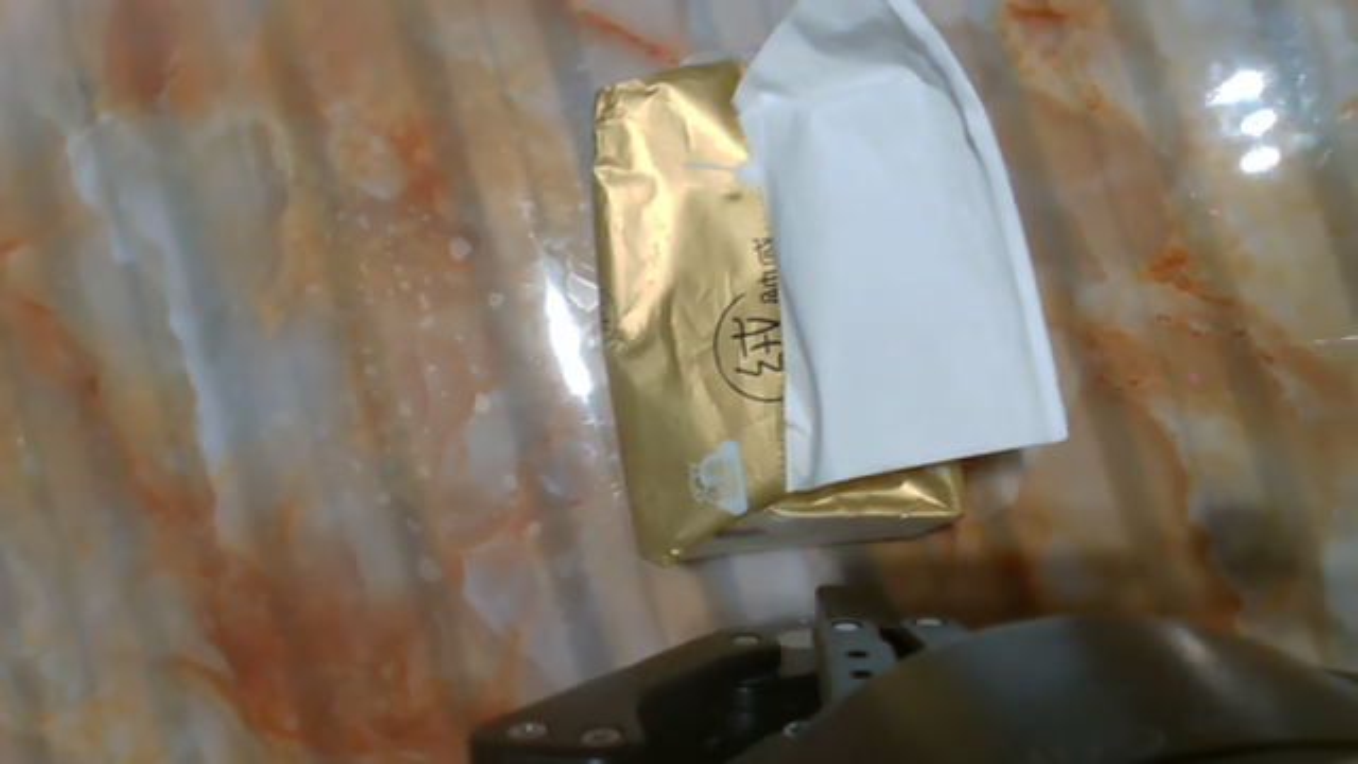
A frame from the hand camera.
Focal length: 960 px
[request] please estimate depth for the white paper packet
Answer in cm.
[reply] The white paper packet sits about 24.0 centimeters away.
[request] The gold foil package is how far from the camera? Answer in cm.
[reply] Looks like 26.4 centimeters.
